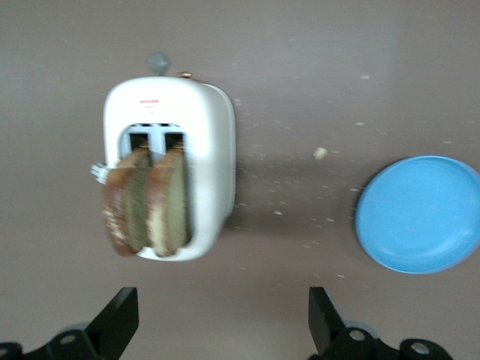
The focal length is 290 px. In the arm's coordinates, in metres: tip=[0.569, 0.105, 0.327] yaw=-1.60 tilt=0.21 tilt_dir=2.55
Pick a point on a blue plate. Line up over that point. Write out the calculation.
Blue plate: pixel (417, 219)
Where the gripper would land: (258, 167)
Error right in the image ≈ 0.262 m
Error up in the image ≈ -0.086 m
Image right, in the arm's axes = (cos(yaw), sin(yaw)) = (cos(-1.60), sin(-1.60)) = (-0.029, -1.000)
Image up, in the arm's axes = (-sin(yaw), cos(yaw)) = (1.000, -0.029)
Move = error right * image right + error up * image up = 0.262 * (-0.029, -1.000) + (-0.086) * (1.000, -0.029) = (-0.094, -0.260) m
Goal = tip + move = (0.569, 0.105) + (-0.094, -0.260) = (0.475, -0.155) m
Length of the move = sqrt((-0.094)^2 + (-0.260)^2) = 0.276 m
Already lined up (within 0.02 m)? 0.276 >= 0.02, so no
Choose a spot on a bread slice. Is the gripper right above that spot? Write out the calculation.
Bread slice: pixel (167, 183)
Where the gripper would land: (258, 167)
Error right in the image ≈ -0.074 m
Error up in the image ≈ 0.031 m (measured parallel to the ground, though from here the point appears below the landing spot)
Image right, in the arm's axes = (cos(yaw), sin(yaw)) = (cos(-1.60), sin(-1.60)) = (-0.029, -1.000)
Image up, in the arm's axes = (-sin(yaw), cos(yaw)) = (1.000, -0.029)
Move = error right * image right + error up * image up = -0.074 * (-0.029, -1.000) + 0.031 * (1.000, -0.029) = (0.033, 0.073) m
Goal = tip + move = (0.569, 0.105) + (0.033, 0.073) = (0.602, 0.178) m
Length of the move = sqrt(0.033^2 + 0.073^2) = 0.080 m
Lined up (within 0.02 m)? 0.080 >= 0.02, so no
